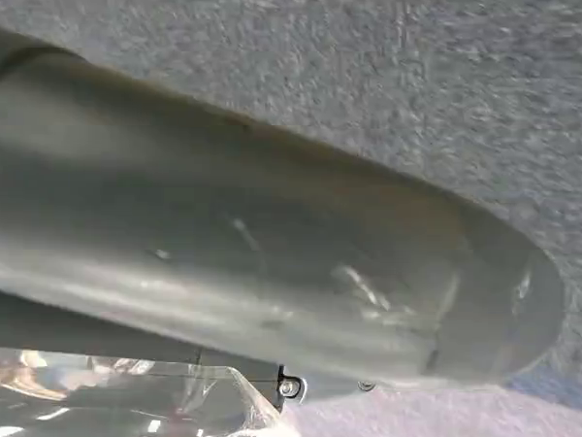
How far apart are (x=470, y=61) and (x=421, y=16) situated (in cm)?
11.0

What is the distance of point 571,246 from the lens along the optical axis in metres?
0.673

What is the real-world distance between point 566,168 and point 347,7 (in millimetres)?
460

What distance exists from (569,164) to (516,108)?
122 millimetres

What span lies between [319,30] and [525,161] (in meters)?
0.442

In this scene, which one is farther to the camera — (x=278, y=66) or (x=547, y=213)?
(x=278, y=66)

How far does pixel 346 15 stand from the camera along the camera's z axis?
74.5 centimetres

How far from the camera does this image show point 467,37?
63.7 centimetres

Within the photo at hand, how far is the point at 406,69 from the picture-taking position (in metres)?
0.719

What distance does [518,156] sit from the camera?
66.9 cm

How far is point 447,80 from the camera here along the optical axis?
2.247ft

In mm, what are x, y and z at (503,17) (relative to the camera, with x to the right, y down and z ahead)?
(315, -297, 594)

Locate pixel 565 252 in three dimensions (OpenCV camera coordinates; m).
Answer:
(0.476, 0.058, 0.684)

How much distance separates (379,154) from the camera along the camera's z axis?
0.830 m

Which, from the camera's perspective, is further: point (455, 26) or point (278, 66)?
point (278, 66)

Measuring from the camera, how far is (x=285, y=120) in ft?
3.085

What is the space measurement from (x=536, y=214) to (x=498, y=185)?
80 mm

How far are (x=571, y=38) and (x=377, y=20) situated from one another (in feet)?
0.999

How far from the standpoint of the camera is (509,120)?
653 millimetres

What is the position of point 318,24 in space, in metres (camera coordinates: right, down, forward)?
(0.053, -0.364, 0.788)
